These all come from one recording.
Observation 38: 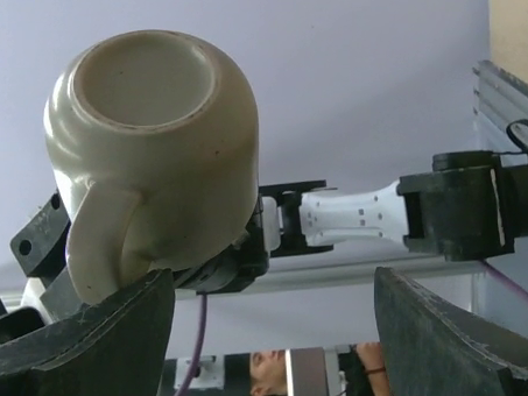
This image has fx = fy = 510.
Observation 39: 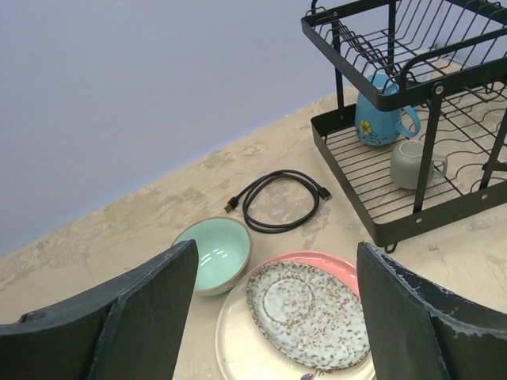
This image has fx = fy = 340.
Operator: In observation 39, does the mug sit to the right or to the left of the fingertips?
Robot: right
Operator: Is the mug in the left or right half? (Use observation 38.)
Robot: left
